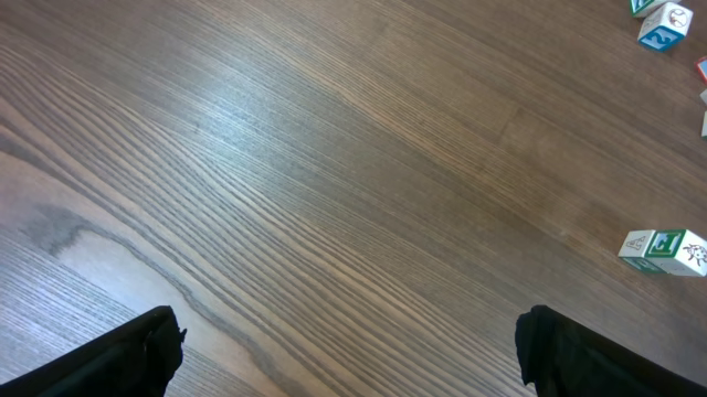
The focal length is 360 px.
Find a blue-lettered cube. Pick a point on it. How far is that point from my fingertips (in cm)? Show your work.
Where the fingertips would meet: pixel (351, 326), depth ≈ 9.5 cm
Blue-lettered cube: pixel (666, 23), depth ≈ 37.1 cm
Ahead = object depth - fingertip depth = 37.1 - 9.5 = 27.6 cm
Right of the fingertips ≈ 32.6 cm
Down from the fingertips ≈ -21.7 cm
Distance = sqrt(ahead^2 + right^2 + down^2) = sqrt(27.6^2 + 32.6^2 + (-21.7)^2) = 47.9 cm
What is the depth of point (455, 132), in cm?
36.5
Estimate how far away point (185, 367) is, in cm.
31.1
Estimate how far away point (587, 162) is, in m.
0.370
